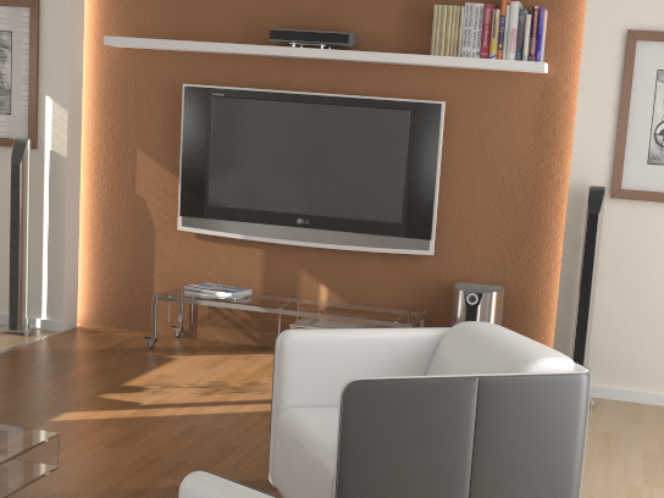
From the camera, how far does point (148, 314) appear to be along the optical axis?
6.90 m

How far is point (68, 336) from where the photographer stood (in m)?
6.65

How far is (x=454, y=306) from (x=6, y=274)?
2.83 metres

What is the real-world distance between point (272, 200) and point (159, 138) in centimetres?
85

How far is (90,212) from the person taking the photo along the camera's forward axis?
693 centimetres

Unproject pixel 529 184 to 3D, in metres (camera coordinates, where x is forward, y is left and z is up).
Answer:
(6.14, -1.12, 0.37)

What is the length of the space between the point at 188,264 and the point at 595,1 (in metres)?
2.88

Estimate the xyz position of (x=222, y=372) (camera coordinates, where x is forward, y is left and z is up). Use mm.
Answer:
(5970, 598, -682)

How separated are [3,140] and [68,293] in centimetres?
100

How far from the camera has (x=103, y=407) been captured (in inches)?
204

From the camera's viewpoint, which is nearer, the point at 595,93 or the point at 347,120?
the point at 595,93

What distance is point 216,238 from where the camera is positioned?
22.0 ft

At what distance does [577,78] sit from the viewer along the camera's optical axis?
19.7ft

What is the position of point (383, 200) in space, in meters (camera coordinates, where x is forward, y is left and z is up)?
(6.30, -0.30, 0.28)

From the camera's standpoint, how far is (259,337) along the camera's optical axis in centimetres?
670

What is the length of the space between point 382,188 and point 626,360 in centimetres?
169

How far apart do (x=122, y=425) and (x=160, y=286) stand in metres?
2.02

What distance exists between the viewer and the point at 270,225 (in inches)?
257

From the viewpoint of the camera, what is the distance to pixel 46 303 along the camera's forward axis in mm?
6803

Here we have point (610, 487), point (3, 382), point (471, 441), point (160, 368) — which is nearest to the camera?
point (471, 441)

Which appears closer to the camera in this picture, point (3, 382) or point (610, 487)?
point (610, 487)

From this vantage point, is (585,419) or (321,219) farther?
(321,219)

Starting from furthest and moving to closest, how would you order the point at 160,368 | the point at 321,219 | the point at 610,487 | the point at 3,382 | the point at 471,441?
1. the point at 321,219
2. the point at 160,368
3. the point at 3,382
4. the point at 610,487
5. the point at 471,441
